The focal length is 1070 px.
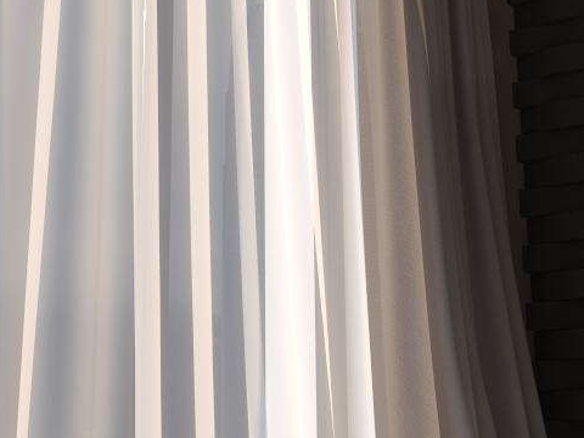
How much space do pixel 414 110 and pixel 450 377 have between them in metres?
0.81

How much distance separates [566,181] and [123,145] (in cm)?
196

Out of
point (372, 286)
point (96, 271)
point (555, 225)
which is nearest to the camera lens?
point (96, 271)

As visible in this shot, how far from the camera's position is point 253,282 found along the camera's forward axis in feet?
8.14

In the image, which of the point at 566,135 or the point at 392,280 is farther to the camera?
the point at 566,135

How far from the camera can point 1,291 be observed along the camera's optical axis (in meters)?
1.88

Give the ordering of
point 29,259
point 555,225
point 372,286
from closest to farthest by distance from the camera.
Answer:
1. point 29,259
2. point 372,286
3. point 555,225

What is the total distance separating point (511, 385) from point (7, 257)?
1991 mm

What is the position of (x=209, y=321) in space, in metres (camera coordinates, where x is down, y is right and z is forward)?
(0.21, -0.17, 2.32)

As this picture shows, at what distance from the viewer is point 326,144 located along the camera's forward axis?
9.67 ft

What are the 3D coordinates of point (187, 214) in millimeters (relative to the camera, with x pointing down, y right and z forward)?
(-11, -218, 2312)

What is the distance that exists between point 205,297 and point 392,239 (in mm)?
968

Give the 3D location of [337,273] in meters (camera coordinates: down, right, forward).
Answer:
(0.15, 0.13, 2.94)

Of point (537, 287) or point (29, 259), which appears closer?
point (29, 259)

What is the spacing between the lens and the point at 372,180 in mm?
3085

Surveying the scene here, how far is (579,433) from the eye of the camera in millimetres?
3590

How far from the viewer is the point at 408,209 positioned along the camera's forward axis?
3.16 m

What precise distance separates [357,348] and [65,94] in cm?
123

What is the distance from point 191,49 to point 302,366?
34.6 inches

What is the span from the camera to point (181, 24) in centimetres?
235

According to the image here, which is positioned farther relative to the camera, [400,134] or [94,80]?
[400,134]

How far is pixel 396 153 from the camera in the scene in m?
3.19

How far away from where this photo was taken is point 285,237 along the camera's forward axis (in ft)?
8.73
